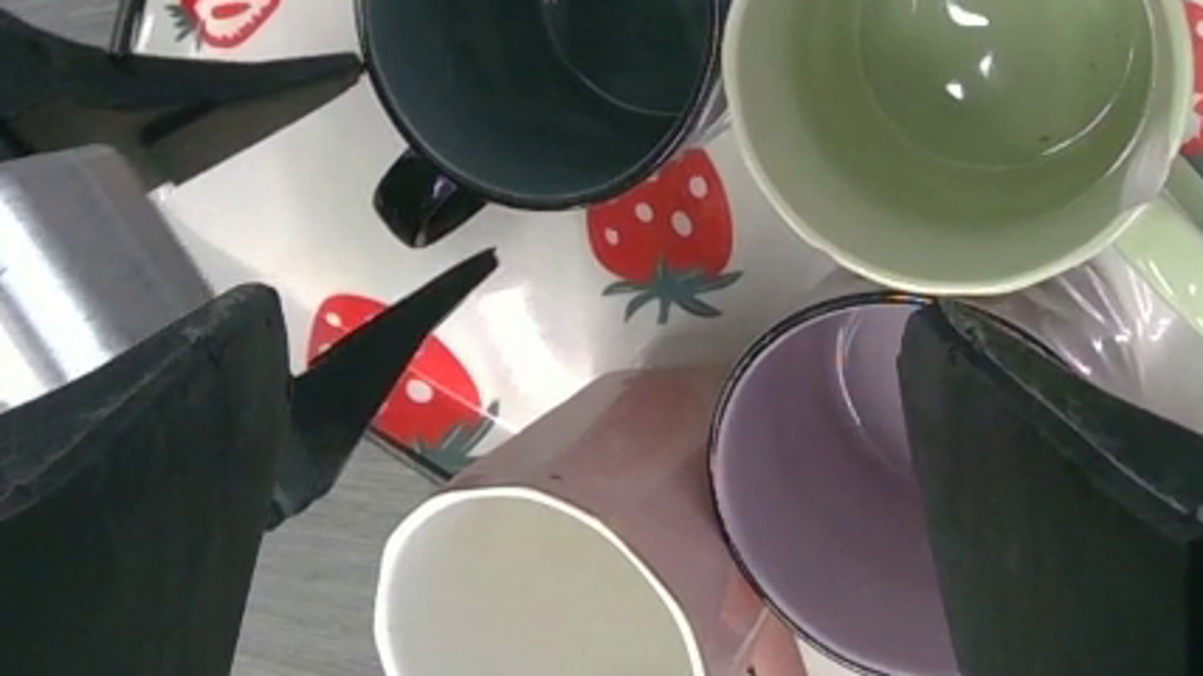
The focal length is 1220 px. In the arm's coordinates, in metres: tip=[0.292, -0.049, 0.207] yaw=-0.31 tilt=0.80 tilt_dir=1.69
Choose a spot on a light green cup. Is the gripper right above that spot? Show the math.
Light green cup: pixel (959, 69)
Spot straight below the gripper: (831, 161)
Offset right in the image ≈ 0.020 m
Offset up in the image ≈ 0.017 m
Image right, in the arm's axes = (cos(yaw), sin(yaw)) = (cos(-0.31), sin(-0.31)) = (0.952, -0.305)
Image up, in the arm's axes = (-sin(yaw), cos(yaw)) = (0.305, 0.952)
Move = offset right × image right + offset up × image up = 0.020 × (0.952, -0.305) + 0.017 × (0.305, 0.952) = (0.024, 0.010) m
New position = tip + move = (0.292, -0.049) + (0.024, 0.010) = (0.316, -0.039) m
Length of the move = √(0.024² + 0.010²) = 0.026 m
Lined up (within 0.02 m)? 0.026 ≥ 0.02, so no
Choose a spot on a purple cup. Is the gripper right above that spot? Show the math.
Purple cup: pixel (809, 463)
Spot straight below the gripper: (831, 161)
Offset right in the image ≈ -0.006 m
Offset up in the image ≈ -0.076 m
Image right, in the arm's axes = (cos(yaw), sin(yaw)) = (cos(-0.31), sin(-0.31)) = (0.952, -0.305)
Image up, in the arm's axes = (-sin(yaw), cos(yaw)) = (0.305, 0.952)
Move = offset right × image right + offset up × image up = -0.006 × (0.952, -0.305) + (-0.076) × (0.305, 0.952) = (-0.029, -0.071) m
New position = tip + move = (0.292, -0.049) + (-0.029, -0.071) = (0.263, -0.120) m
Length of the move = √((-0.029)² + (-0.071)²) = 0.077 m
Lined up (within 0.02 m)? 0.077 ≥ 0.02, so no
